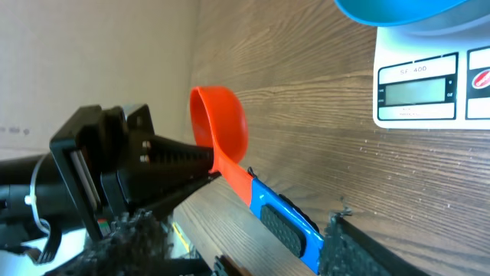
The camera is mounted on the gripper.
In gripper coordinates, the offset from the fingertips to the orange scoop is 0.02 m left, 0.01 m up and 0.08 m forward.
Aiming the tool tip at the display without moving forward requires 0.16 m right and 0.02 m up.
